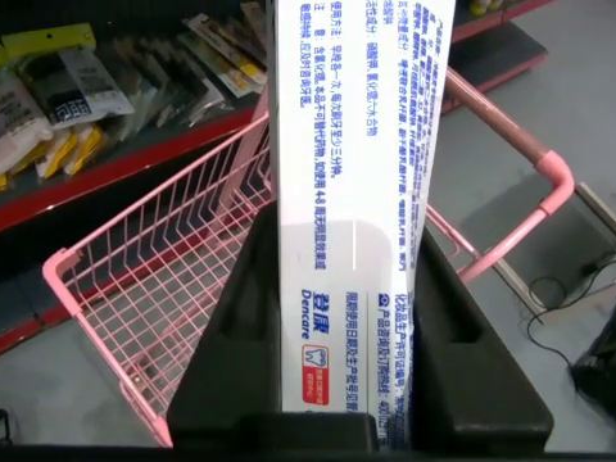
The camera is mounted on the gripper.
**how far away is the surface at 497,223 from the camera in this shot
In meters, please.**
1.744

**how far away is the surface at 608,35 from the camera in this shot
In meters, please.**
2.668

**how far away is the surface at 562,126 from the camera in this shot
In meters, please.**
2.149

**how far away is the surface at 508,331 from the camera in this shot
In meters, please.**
1.430

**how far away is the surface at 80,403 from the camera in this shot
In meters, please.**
1.040

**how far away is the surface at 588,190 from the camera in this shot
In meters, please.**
1.847

